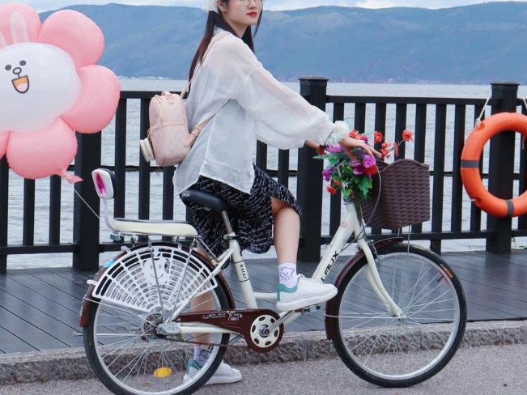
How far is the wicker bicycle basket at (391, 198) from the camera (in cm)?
416.4
